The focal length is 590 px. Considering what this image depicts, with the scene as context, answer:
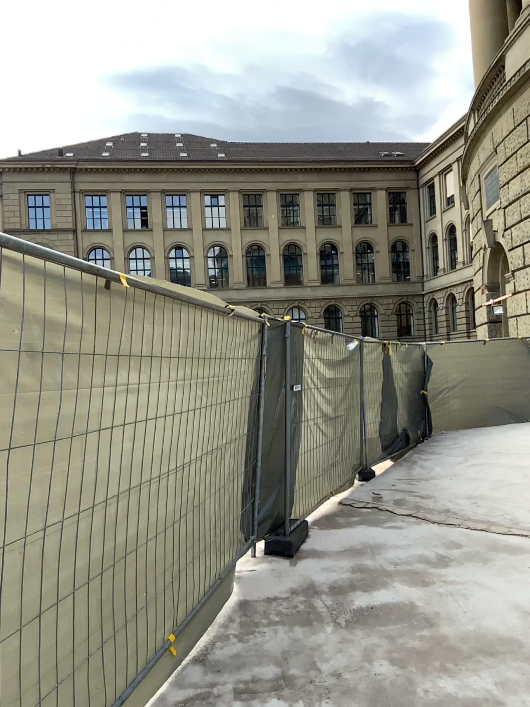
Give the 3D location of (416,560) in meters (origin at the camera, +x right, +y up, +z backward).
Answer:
(1.18, -1.64, -4.62)

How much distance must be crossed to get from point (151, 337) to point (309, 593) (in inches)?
88.8

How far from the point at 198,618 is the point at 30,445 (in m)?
2.10

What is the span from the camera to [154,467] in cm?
286

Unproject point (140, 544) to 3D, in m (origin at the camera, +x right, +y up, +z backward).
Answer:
(-0.58, -0.90, -2.75)

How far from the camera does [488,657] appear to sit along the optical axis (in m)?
3.08

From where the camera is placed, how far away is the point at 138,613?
9.02 feet

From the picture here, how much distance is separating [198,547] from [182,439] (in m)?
0.80

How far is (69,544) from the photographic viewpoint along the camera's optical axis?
214 cm

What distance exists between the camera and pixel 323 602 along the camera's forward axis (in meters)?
3.84

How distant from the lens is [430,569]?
174 inches

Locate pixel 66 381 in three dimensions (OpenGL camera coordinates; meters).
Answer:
(-0.71, -0.11, -2.10)

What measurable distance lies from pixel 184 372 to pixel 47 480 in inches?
50.8

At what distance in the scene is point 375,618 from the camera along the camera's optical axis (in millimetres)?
3574

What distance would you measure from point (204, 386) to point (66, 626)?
1.67m

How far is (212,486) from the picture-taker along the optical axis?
3.85m

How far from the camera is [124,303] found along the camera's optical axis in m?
2.48
